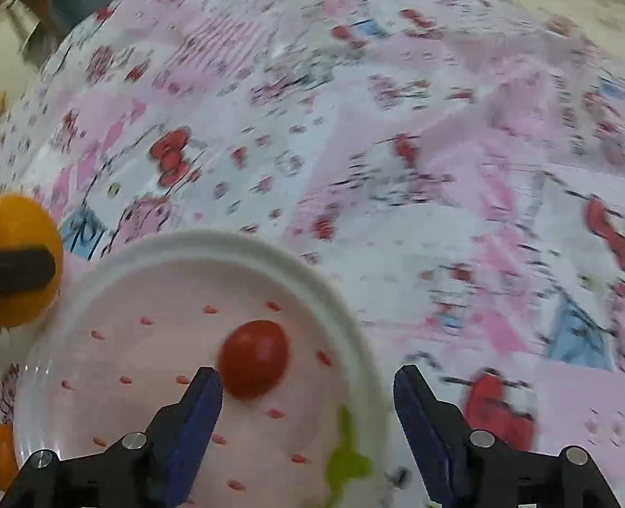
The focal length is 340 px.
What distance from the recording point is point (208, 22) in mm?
333

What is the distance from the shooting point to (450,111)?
23.0 cm

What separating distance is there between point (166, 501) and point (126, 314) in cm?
14.3

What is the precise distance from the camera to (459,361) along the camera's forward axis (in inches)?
5.75

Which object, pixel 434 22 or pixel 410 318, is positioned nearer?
pixel 410 318

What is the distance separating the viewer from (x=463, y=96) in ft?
0.782

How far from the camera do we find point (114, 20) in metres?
0.290

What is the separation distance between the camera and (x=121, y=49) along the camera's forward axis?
0.304 meters

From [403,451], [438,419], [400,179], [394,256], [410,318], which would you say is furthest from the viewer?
[400,179]

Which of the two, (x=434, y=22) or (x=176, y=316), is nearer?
(x=176, y=316)

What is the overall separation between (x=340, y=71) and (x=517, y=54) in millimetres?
199

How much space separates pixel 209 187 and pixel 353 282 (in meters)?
0.111

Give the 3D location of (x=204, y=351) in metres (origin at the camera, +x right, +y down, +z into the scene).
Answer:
(-0.057, 0.050, 0.169)

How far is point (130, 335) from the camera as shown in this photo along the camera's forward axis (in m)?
0.174

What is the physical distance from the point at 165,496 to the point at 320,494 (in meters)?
0.088

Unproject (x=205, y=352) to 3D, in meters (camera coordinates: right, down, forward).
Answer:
(-0.056, 0.051, 0.169)

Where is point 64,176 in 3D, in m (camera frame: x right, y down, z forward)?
(-0.206, -0.070, 0.228)

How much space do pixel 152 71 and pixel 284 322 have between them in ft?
1.003

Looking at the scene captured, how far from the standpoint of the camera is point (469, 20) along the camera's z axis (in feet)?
1.166

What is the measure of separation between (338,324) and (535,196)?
16.5cm

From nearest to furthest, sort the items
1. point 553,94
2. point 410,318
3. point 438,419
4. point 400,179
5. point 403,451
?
point 438,419
point 403,451
point 410,318
point 400,179
point 553,94

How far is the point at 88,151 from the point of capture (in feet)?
0.809

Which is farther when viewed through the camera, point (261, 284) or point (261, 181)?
point (261, 181)
